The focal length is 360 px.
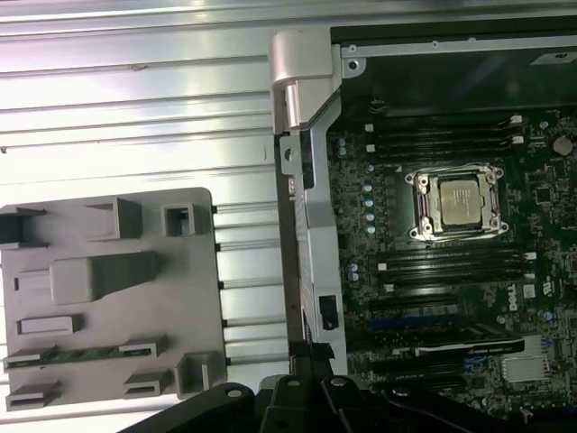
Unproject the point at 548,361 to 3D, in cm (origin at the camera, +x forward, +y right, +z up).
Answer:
(35.6, 26.4, -14.0)

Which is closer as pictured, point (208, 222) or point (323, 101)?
point (323, 101)

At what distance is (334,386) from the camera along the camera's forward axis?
0.110 m

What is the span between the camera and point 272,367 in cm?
36.9

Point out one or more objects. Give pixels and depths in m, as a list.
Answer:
- processor socket (453, 203): 0.353 m

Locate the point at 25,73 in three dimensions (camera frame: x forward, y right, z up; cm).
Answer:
(37.9, -28.0, 15.9)

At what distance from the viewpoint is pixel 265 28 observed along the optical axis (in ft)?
1.252

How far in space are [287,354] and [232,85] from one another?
29.0 cm

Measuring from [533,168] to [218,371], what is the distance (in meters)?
0.383

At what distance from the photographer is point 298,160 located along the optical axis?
0.224 metres

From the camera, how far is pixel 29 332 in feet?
1.150

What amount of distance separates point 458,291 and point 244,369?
0.232 m

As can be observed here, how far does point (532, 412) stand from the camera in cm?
35.5

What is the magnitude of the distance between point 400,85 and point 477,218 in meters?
0.163

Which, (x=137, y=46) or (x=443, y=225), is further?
(x=137, y=46)

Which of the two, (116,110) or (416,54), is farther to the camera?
(116,110)

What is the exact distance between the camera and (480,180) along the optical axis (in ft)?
1.169

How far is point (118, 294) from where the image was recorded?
363 millimetres
